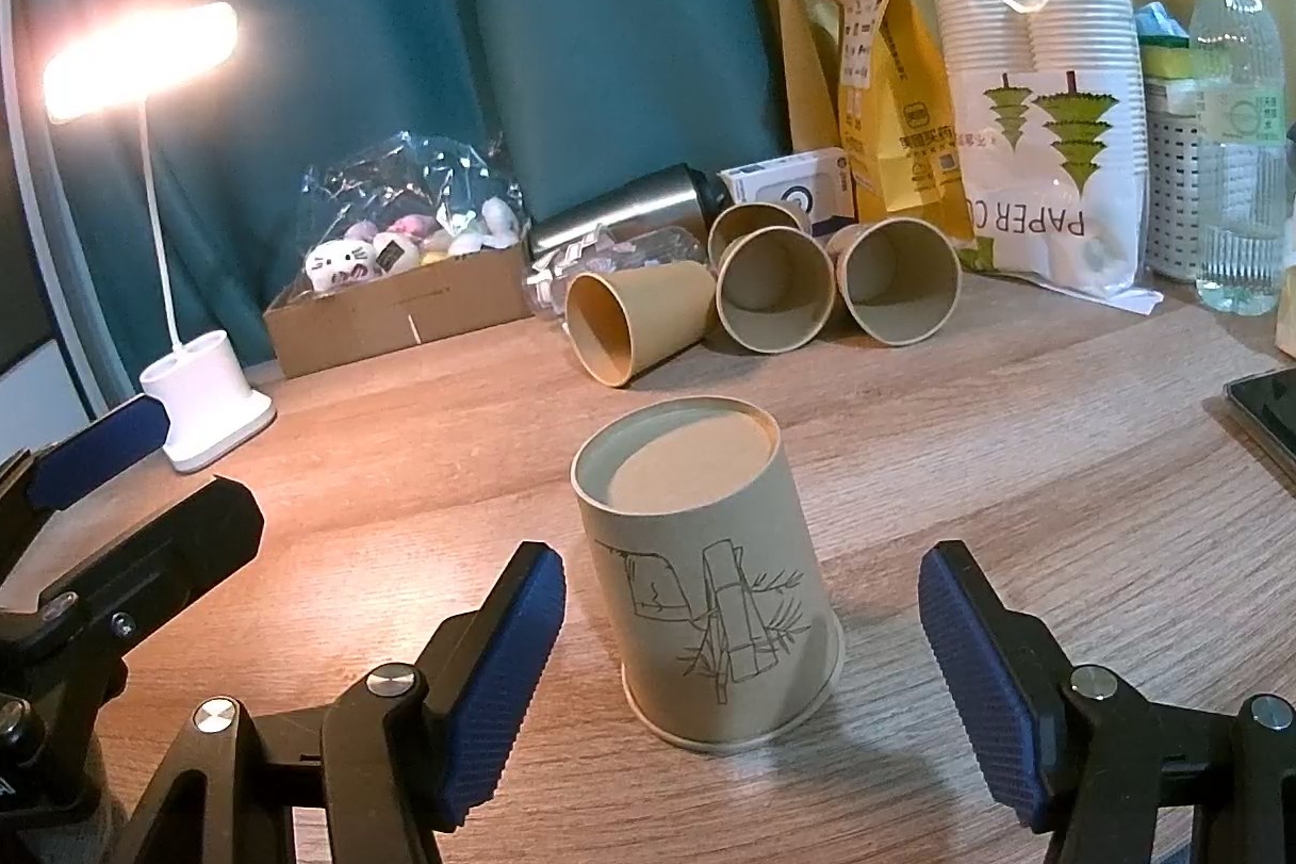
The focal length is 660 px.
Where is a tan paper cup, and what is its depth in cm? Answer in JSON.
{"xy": [709, 585], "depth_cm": 14.6}
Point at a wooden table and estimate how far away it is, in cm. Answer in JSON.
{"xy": [1016, 449], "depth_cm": 26.7}
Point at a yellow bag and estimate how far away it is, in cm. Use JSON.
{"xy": [868, 83], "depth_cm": 46.1}
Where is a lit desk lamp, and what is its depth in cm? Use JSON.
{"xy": [203, 405], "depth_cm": 38.4}
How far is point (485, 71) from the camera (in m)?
0.53
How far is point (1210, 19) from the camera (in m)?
0.26
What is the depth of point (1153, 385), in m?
0.28
